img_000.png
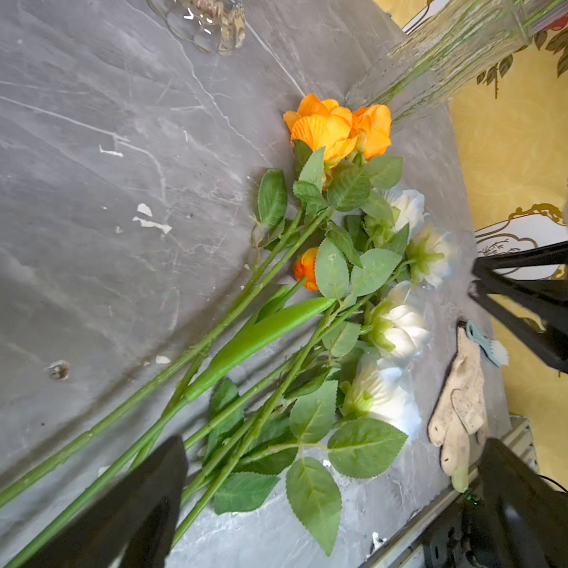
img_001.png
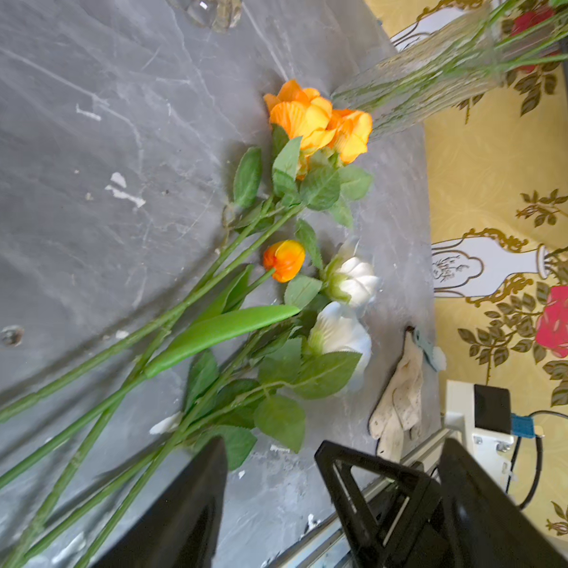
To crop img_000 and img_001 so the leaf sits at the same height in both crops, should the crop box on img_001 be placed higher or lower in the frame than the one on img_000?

Higher

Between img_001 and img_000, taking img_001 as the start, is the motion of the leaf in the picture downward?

Yes

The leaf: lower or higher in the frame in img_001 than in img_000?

Higher

